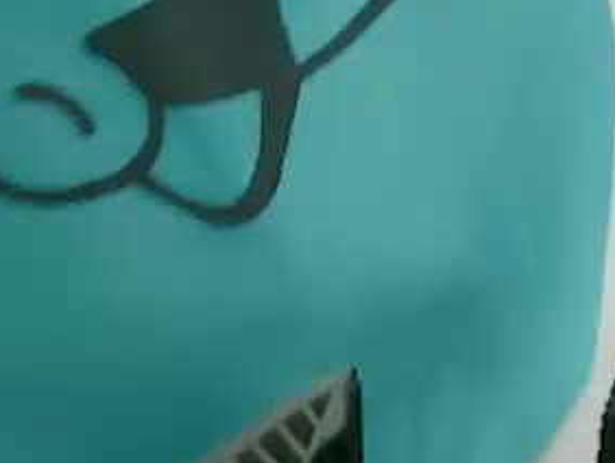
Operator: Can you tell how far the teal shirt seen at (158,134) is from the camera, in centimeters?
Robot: Approximately 13.8cm.
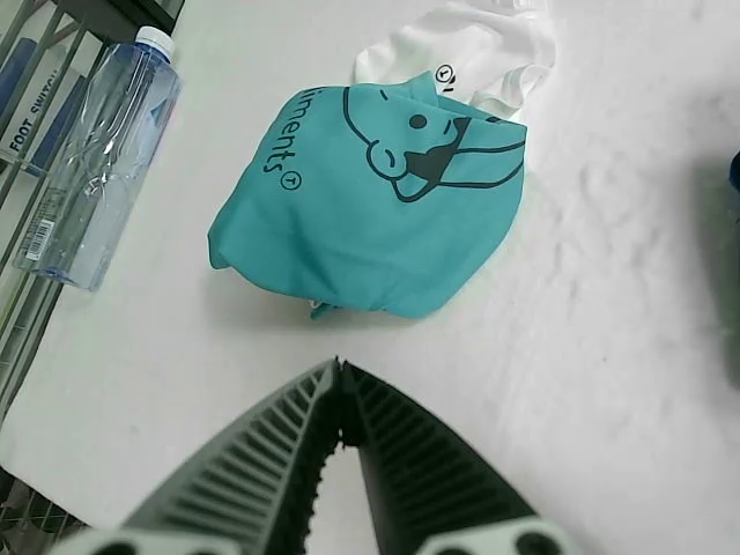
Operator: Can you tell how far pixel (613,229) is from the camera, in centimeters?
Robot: Approximately 27.8cm.
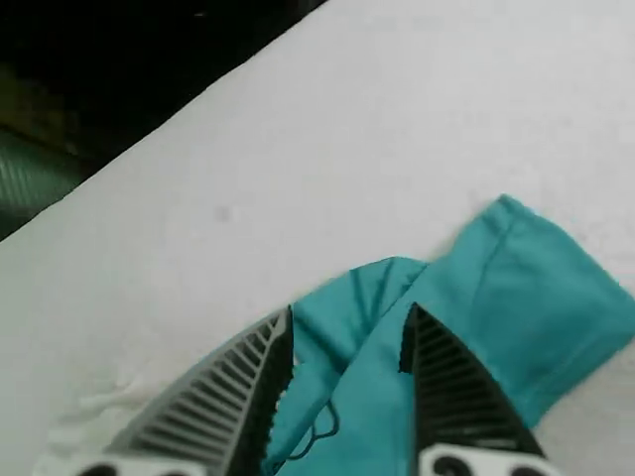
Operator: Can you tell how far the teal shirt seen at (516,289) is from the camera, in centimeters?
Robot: Approximately 28.4cm.
